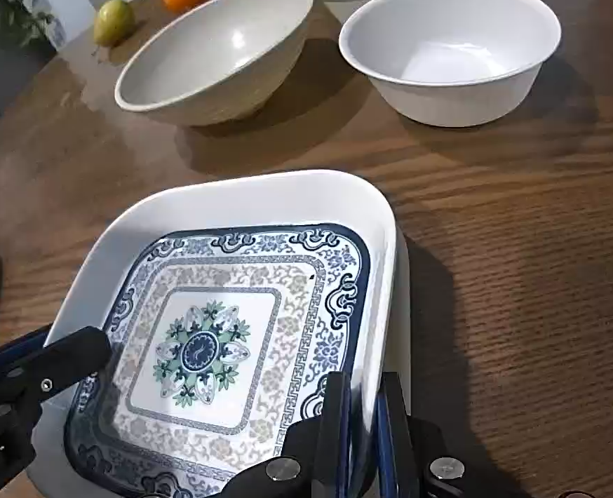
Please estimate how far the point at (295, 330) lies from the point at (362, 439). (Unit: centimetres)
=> 5.1 centimetres.
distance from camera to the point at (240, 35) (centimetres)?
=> 30.0 centimetres.
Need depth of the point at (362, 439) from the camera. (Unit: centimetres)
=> 10.6 centimetres.
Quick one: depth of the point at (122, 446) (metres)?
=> 0.147 metres.
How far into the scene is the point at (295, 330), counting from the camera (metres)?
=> 0.148 metres.
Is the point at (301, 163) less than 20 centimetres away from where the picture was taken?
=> No.
